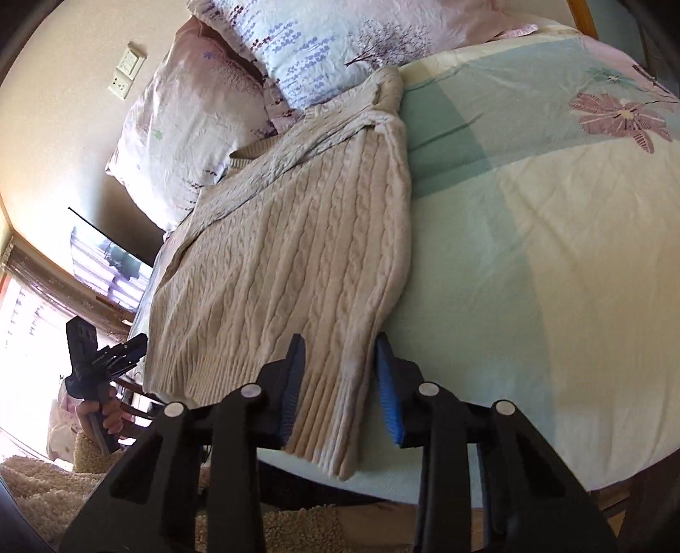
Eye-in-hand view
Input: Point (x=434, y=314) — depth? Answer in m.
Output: approx. 0.118 m
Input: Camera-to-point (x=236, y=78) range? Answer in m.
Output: approx. 0.359 m
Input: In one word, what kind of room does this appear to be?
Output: Bedroom
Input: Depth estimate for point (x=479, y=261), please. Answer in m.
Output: approx. 0.116 m
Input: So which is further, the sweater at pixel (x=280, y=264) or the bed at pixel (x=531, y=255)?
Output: the sweater
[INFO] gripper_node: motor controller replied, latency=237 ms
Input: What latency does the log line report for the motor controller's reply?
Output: 237 ms
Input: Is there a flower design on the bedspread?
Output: Yes, there is.
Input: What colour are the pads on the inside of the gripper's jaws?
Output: The pads on the gripper's jaws are blue.
